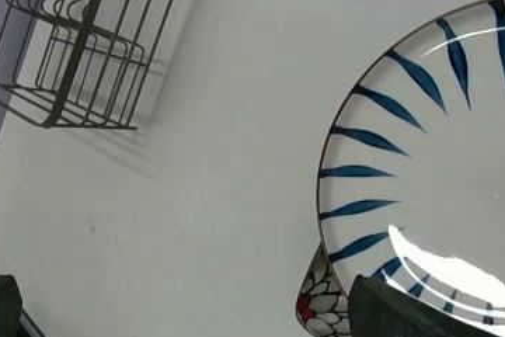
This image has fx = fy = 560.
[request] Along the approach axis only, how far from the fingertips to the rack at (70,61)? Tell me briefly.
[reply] Roughly 30.5 cm.
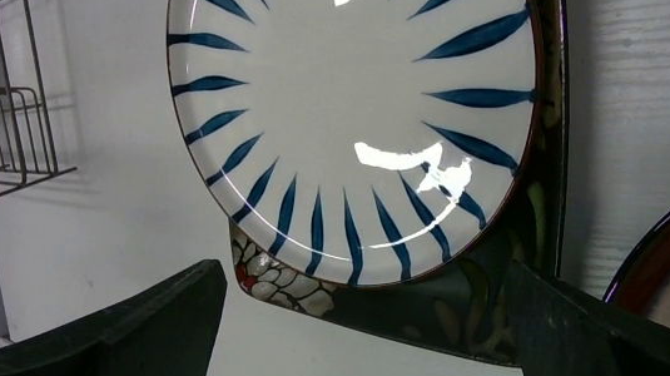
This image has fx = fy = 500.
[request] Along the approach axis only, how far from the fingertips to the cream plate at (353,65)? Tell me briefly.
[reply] Roughly 11.6 cm.
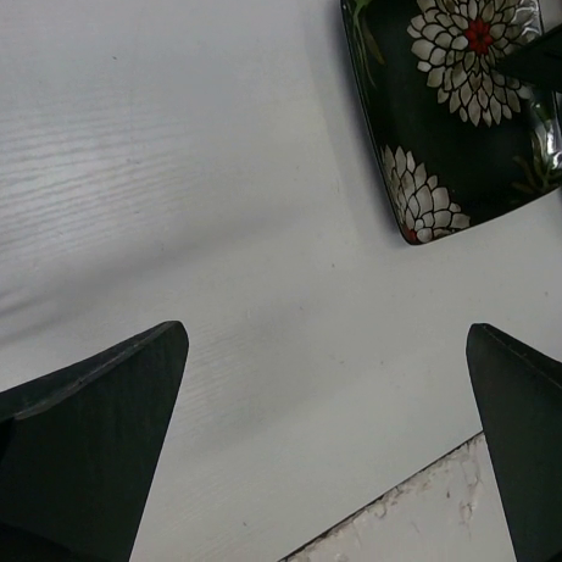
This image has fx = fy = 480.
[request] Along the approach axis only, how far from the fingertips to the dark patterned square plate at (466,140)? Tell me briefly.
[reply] Roughly 24.8 cm.
